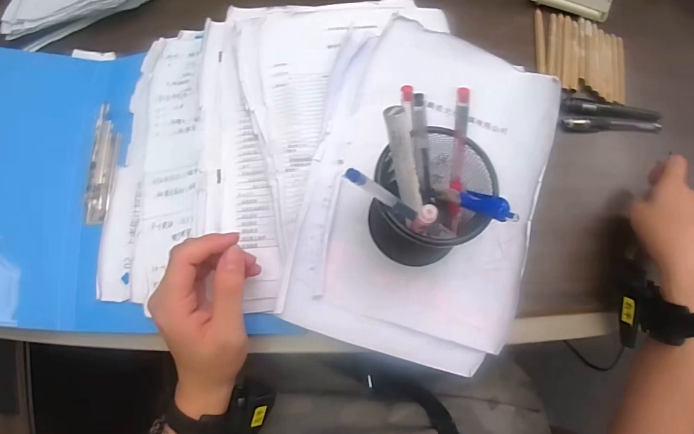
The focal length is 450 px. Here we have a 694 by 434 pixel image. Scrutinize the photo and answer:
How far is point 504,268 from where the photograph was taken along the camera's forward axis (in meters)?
0.384

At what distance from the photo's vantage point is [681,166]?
0.352m

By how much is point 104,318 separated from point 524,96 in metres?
0.471

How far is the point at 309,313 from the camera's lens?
36.5cm

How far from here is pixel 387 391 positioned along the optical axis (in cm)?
49.5

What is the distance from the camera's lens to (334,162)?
1.334 feet

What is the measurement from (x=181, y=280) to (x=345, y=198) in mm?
165

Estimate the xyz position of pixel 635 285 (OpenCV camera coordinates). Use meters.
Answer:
(0.262, 0.054, 0.342)

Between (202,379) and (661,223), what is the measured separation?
0.398 m

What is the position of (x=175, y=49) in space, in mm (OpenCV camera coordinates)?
(-185, -187, 438)

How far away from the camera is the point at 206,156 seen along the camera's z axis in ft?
1.337

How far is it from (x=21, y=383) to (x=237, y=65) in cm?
51.7

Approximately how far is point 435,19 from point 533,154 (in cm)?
19.2

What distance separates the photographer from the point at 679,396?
0.294 m

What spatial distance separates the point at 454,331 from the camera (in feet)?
1.204

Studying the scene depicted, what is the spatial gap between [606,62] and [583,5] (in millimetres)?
82

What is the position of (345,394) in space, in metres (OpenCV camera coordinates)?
(-0.003, 0.207, 0.498)

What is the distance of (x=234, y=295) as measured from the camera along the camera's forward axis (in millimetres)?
314
